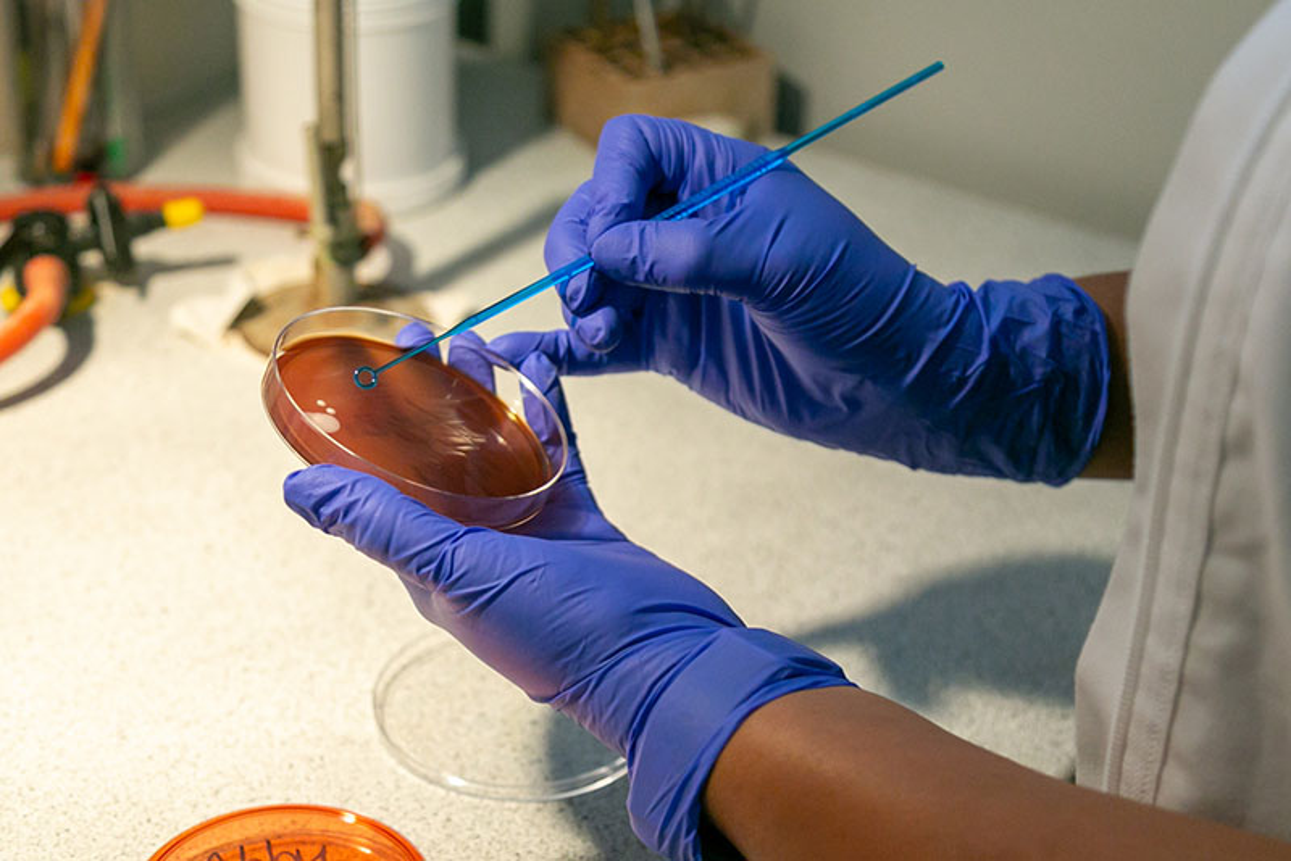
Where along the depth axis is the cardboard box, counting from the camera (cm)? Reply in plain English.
Its depth is about 95.1 cm.

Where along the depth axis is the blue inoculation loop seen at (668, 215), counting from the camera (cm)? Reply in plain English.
Its depth is about 55.8 cm.

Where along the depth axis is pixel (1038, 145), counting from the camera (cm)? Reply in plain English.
Its depth is about 95.3 cm.

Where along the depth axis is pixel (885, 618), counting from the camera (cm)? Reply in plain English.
Its depth is about 66.3 cm.

